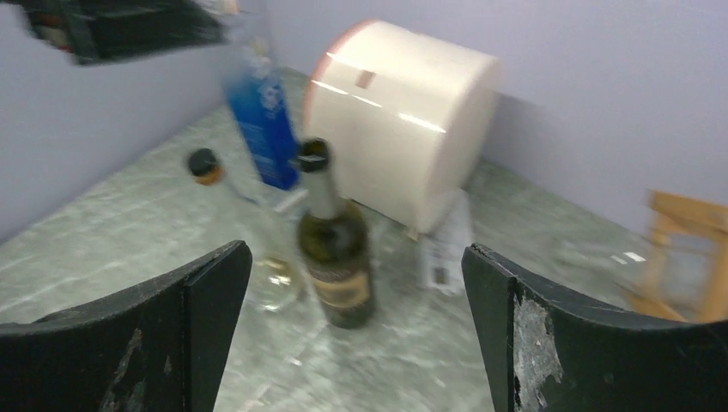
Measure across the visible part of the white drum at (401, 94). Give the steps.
Actual span ≈ 21.9 cm
Opposite edges: (367, 205), (421, 35)
Apparent span = √((421 − 367)² + (205 − 35)²) = 178 px
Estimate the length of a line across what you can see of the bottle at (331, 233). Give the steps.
Actual span ≈ 6.5 cm
Opposite edges: (297, 237), (367, 229)
Apparent span = √((367 − 297)² + (237 − 229)²) = 70 px
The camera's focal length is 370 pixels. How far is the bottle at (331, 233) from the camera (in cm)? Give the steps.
Distance = focal length × actual span / apparent span = 370 × 6.5 / 70 = 34.4 cm
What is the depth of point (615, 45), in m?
0.430
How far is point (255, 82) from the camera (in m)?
0.475
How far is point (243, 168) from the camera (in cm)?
67.7
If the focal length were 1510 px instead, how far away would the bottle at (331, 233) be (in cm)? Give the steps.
Distance = focal length × actual span / apparent span = 1510 × 6.5 / 70 = 140.2 cm
